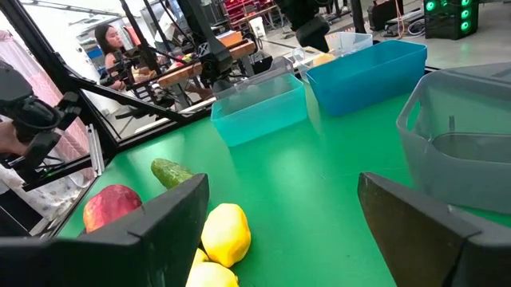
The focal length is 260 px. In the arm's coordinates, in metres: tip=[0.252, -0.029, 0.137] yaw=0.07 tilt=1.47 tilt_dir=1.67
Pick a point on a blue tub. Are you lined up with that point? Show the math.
Blue tub: at (375, 75)
Where the gripper would land if lowered vertically: below the picture
Offset right in the picture ≈ 0.181 m
Offset up in the picture ≈ 0.378 m
Picture right, in the arm's axes = (cos(yaw), sin(yaw)) = (cos(0.07), sin(0.07)) = (0.998, 0.070)
Picture up, in the arm's axes = (-sin(yaw), cos(yaw)) = (-0.070, 0.998)
Move = offset right * picture right + offset up * picture up = 0.181 * (0.998, 0.070) + 0.378 * (-0.070, 0.998) = (0.154, 0.390) m
Goal = tip + move = (0.252, -0.029) + (0.154, 0.390) = (0.406, 0.361) m
Distance to move = sqrt(0.154^2 + 0.390^2) = 0.419 m
Lined up (within 0.02 m)? 0.419 >= 0.02, so no
